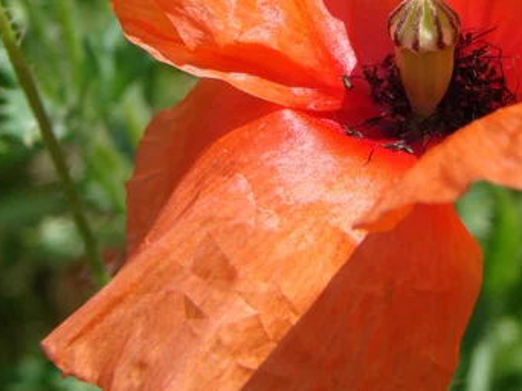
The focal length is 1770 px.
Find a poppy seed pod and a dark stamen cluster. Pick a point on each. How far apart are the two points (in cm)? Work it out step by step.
Poppy seed pod: pixel (425, 48), depth ≈ 19.3 cm
Dark stamen cluster: pixel (455, 104), depth ≈ 21.0 cm
Offset in the image plane ≈ 0.8 cm
Depth offset = 21.0 - 19.3 = 1.7 cm
Distance = √(offset in the image plane² + depth offset²) = √(0.8² + 1.7²) = 1.9 cm
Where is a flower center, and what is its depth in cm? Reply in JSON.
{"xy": [434, 74], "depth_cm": 20.0}
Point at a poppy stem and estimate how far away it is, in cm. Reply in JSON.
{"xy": [11, 43], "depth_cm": 18.8}
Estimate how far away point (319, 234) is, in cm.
17.9
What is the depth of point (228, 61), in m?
0.196
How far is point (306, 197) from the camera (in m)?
0.182
